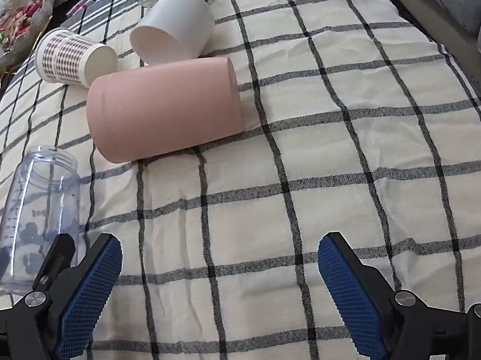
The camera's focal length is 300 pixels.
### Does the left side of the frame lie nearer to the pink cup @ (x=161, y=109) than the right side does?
yes

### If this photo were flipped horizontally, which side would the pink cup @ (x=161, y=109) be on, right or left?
right

